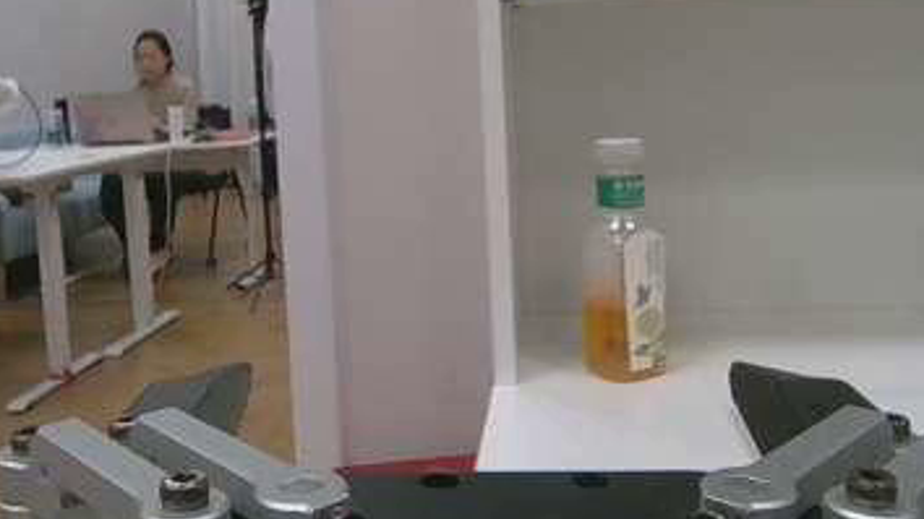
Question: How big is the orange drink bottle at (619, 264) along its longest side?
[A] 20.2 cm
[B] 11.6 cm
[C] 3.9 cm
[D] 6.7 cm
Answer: A

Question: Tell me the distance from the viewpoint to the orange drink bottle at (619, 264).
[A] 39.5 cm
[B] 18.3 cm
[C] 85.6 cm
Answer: C

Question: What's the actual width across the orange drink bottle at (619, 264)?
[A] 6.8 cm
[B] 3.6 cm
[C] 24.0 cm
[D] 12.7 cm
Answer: A

